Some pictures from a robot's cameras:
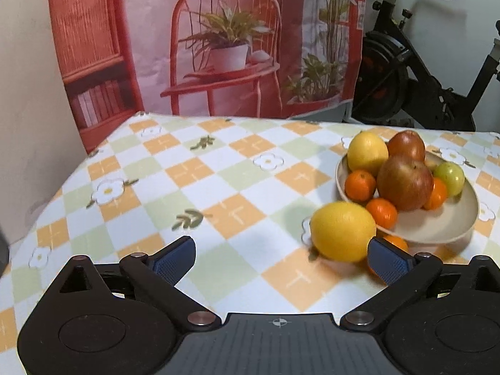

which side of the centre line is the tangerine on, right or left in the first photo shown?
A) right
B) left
A)

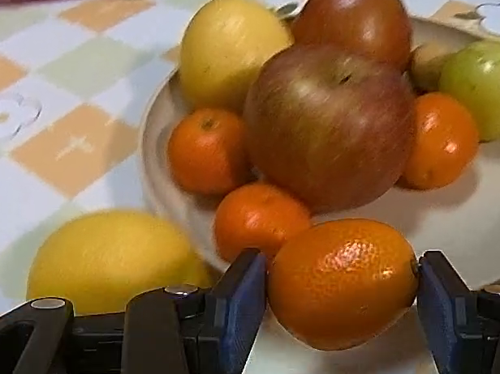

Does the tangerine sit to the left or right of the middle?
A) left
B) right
B)

